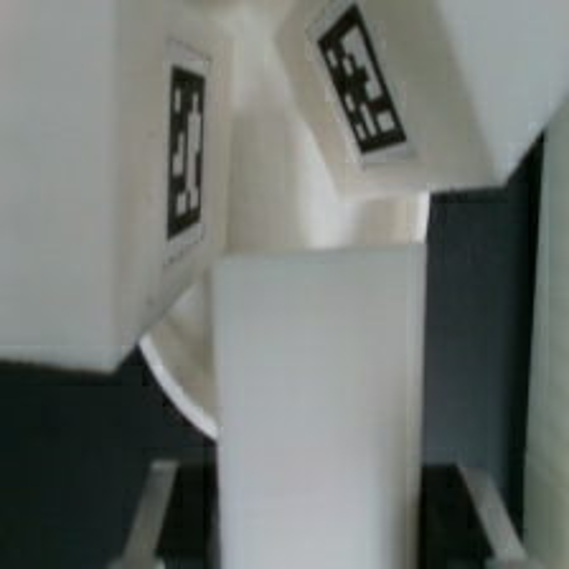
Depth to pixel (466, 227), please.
6.5 in.

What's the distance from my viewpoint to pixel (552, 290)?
6.3 in.

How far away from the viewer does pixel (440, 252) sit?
6.5 in.

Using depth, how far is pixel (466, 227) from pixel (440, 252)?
0.5 in.

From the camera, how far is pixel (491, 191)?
6.5 in.

